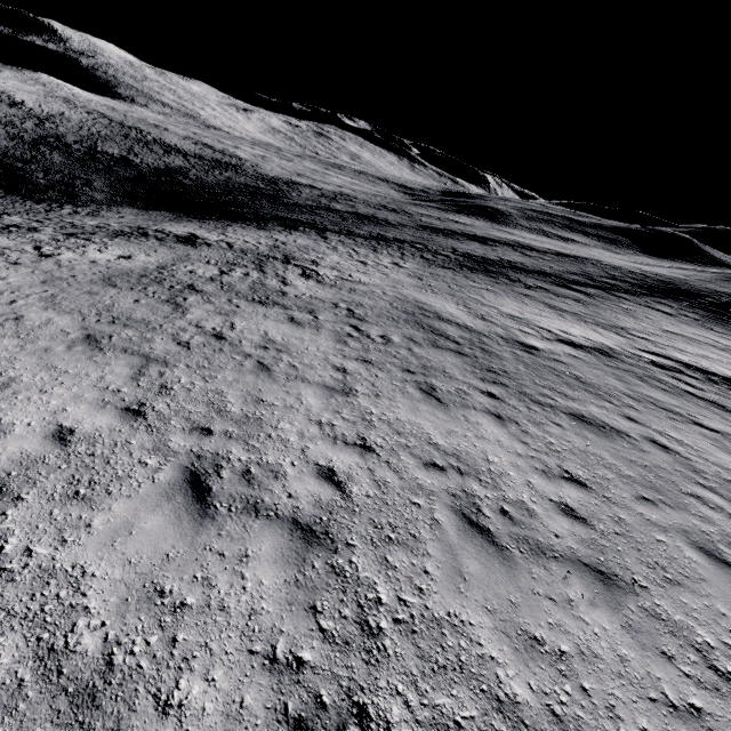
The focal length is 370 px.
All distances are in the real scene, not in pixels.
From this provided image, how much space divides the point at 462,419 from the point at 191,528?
232 inches

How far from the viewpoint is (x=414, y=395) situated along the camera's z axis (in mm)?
9094

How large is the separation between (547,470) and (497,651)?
4091 millimetres

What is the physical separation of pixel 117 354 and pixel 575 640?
969 centimetres

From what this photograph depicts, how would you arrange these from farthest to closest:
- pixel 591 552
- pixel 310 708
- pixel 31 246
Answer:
pixel 31 246, pixel 591 552, pixel 310 708

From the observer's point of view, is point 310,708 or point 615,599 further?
point 615,599

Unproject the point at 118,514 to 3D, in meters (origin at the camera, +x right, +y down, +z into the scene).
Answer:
(-3.09, 1.86, 4.56)

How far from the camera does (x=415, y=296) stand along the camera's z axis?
65.6ft

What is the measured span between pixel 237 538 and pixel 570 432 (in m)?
7.89

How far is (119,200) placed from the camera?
159ft

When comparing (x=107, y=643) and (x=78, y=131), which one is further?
(x=78, y=131)

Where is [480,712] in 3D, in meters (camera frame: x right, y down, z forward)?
(1.07, 3.23, 3.41)

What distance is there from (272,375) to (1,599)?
5758mm

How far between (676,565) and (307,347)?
8987mm

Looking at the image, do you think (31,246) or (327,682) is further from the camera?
(31,246)

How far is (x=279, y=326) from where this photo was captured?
12.0 metres

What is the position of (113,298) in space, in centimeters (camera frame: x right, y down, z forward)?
(-810, -215, 1176)

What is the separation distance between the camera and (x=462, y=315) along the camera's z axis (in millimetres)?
17859

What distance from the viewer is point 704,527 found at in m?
6.54

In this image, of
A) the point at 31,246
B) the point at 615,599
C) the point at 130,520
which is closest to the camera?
the point at 130,520

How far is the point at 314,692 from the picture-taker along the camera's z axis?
3.31m

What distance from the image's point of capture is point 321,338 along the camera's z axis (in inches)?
458

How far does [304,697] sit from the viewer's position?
327 centimetres
